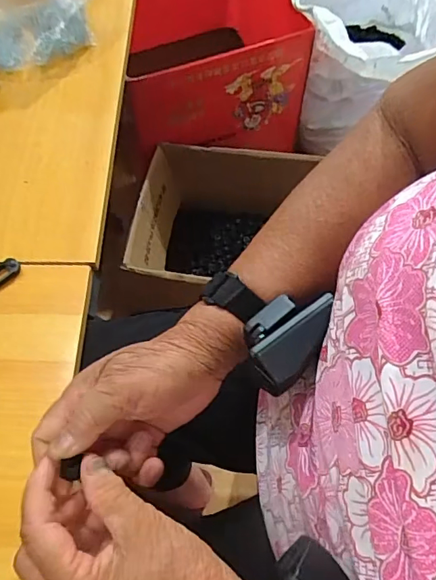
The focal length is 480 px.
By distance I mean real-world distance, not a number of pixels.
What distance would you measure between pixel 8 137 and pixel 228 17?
2.896ft

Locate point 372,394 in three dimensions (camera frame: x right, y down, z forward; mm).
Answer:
(73, 51, 227)

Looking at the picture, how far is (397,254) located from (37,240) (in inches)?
14.65

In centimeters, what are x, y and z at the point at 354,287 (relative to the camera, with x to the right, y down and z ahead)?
(6.9, 0.0, 24.7)

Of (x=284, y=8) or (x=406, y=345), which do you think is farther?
(x=284, y=8)

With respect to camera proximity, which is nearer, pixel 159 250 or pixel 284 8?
pixel 159 250

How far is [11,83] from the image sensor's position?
60.1cm

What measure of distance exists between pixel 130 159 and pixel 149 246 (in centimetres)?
20.1

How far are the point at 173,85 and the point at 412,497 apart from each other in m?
0.816

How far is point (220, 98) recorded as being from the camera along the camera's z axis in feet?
3.010

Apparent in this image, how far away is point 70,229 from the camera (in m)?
0.491

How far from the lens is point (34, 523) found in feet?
0.801

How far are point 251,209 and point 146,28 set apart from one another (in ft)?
1.765

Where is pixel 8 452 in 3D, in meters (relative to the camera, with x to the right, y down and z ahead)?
(-0.174, 0.135, 0.377)

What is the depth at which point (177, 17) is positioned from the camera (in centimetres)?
120.0

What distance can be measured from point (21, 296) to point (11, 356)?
0.061 metres

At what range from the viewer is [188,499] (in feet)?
2.505

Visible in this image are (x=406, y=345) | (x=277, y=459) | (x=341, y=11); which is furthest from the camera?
(x=341, y=11)

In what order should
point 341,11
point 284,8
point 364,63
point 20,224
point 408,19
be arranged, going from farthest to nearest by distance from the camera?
point 284,8 → point 341,11 → point 408,19 → point 364,63 → point 20,224

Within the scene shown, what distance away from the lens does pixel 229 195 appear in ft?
3.391

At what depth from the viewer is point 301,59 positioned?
937 mm

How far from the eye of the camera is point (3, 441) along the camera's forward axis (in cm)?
38.2

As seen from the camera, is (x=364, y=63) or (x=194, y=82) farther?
(x=194, y=82)
